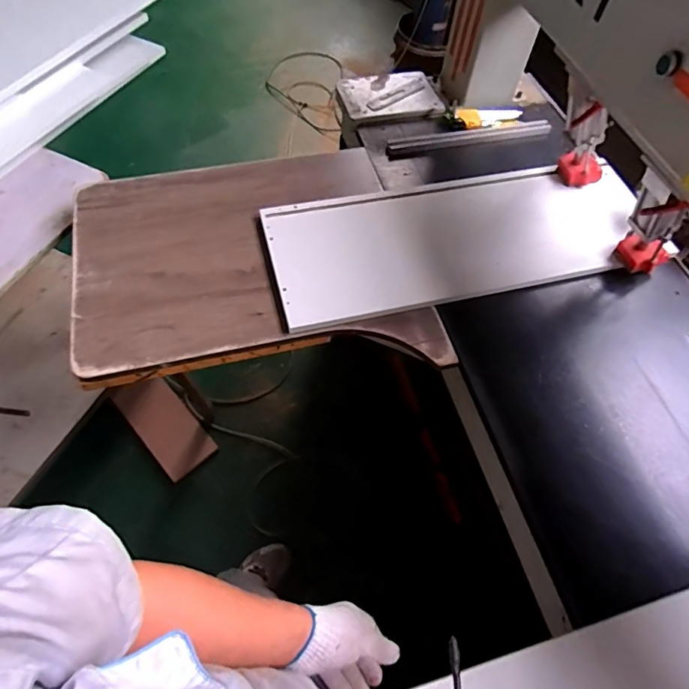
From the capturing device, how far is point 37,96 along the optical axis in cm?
110.3

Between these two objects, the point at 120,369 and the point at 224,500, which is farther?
the point at 224,500

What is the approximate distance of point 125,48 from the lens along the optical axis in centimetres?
128.0

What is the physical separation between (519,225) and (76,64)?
114.3 centimetres

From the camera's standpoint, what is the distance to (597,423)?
2.607 ft

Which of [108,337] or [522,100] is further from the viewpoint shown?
[522,100]

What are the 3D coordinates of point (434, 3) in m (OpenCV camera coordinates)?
(0.427, -1.612, 2.219)

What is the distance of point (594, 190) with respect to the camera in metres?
1.06

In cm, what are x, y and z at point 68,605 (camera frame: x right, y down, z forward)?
(-15.7, 14.8, 26.7)

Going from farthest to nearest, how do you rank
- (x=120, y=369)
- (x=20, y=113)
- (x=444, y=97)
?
1. (x=444, y=97)
2. (x=20, y=113)
3. (x=120, y=369)

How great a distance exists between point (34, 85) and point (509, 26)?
1.10 metres

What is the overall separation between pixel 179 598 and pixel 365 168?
0.93 meters

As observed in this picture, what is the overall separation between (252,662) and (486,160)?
112.9 cm

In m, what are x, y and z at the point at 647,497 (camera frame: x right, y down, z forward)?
(0.479, 0.243, 0.743)

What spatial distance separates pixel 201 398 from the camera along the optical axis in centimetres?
156.0

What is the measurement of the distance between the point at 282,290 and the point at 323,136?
183.8cm

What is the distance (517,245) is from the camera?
0.98m

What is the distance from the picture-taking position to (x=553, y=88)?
4.231 ft

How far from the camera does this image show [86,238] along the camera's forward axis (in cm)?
93.5

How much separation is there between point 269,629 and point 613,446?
0.60m

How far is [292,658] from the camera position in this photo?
518 millimetres

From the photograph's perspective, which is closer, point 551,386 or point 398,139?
point 551,386

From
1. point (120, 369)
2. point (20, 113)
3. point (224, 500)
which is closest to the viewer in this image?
point (120, 369)
